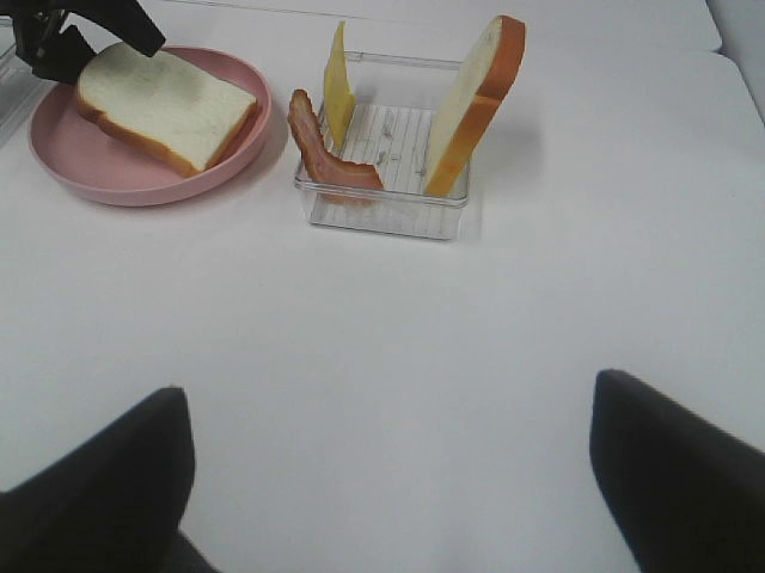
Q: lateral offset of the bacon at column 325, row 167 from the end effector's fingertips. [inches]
left by 1.4
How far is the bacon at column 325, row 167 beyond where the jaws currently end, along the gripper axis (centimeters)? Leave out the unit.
36.1
